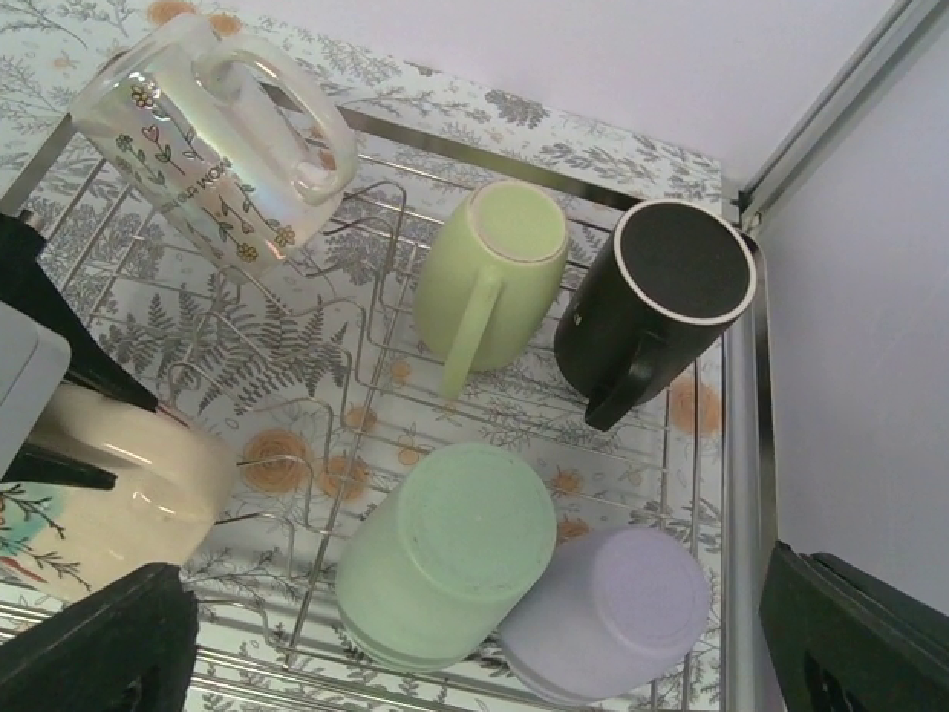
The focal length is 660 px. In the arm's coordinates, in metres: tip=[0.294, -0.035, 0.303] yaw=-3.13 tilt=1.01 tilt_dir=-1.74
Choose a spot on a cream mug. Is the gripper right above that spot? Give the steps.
Cream mug: at (175, 112)
Where the gripper would land: (353, 710)
Error right in the picture ≈ -0.120 m
Error up in the picture ≈ 0.242 m
Picture right, in the arm's axes = (cos(yaw), sin(yaw)) = (cos(-3.13), sin(-3.13)) = (-1.000, -0.012)
Picture up, in the arm's axes = (-sin(yaw), cos(yaw)) = (0.012, -1.000)
Move = error right * picture right + error up * picture up = -0.120 * (-1.000, -0.012) + 0.242 * (0.012, -1.000) = (0.123, -0.241) m
New position = tip + move = (0.294, -0.035) + (0.123, -0.241) = (0.417, -0.276) m
Distance to move = sqrt(0.123^2 + (-0.241)^2) = 0.271 m
Lined up (within 0.02 m)? 0.271 >= 0.02, so no
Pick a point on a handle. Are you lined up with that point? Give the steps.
Handle: at (485, 288)
Where the gripper would land: (353, 710)
Error right in the picture ≈ 0.040 m
Error up in the picture ≈ 0.189 m
Picture right, in the arm's axes = (cos(yaw), sin(yaw)) = (cos(-3.13), sin(-3.13)) = (-1.000, -0.012)
Picture up, in the arm's axes = (-sin(yaw), cos(yaw)) = (0.012, -1.000)
Move = error right * picture right + error up * picture up = 0.040 * (-1.000, -0.012) + 0.189 * (0.012, -1.000) = (-0.038, -0.189) m
New position = tip + move = (0.294, -0.035) + (-0.038, -0.189) = (0.256, -0.224) m
Distance to move = sqrt((-0.038)^2 + (-0.189)^2) = 0.193 m
Lined up (within 0.02 m)? 0.193 >= 0.02, so no
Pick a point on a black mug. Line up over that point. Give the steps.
Black mug: at (666, 291)
Where the gripper would land: (353, 710)
Error right in the picture ≈ 0.131 m
Error up in the picture ≈ 0.186 m
Picture right, in the arm's axes = (cos(yaw), sin(yaw)) = (cos(-3.13), sin(-3.13)) = (-1.000, -0.012)
Picture up, in the arm's axes = (-sin(yaw), cos(yaw)) = (0.012, -1.000)
Move = error right * picture right + error up * picture up = 0.131 * (-1.000, -0.012) + 0.186 * (0.012, -1.000) = (-0.129, -0.188) m
New position = tip + move = (0.294, -0.035) + (-0.129, -0.188) = (0.165, -0.223) m
Distance to move = sqrt((-0.129)^2 + (-0.188)^2) = 0.228 m
Lined up to begin with (within 0.02 m)? 0.228 >= 0.02, so no
